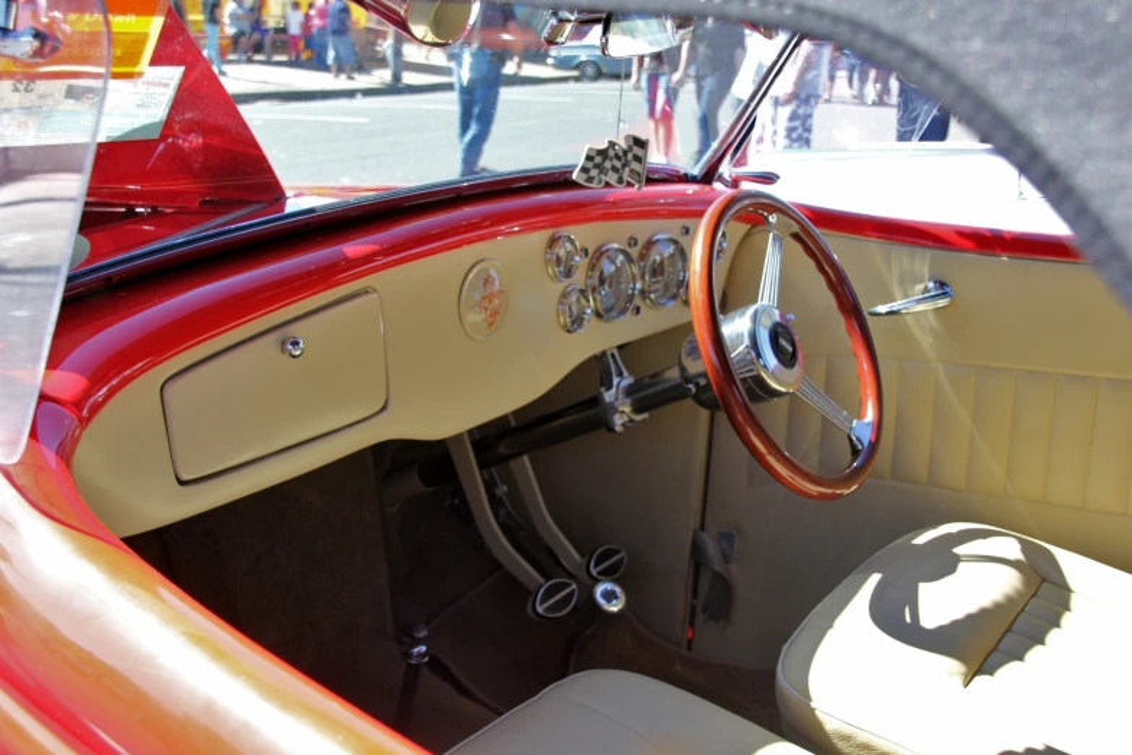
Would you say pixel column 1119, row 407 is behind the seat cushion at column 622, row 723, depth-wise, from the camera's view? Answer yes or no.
yes
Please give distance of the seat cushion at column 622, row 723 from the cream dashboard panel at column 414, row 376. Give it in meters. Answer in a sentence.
I get 0.55 meters.
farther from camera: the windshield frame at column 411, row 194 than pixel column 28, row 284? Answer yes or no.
yes
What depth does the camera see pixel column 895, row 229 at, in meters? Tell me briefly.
Approximately 2.46 meters.
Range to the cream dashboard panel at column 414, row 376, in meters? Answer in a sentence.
I'd estimate 2.15 meters.
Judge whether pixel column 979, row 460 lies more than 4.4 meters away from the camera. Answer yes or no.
no
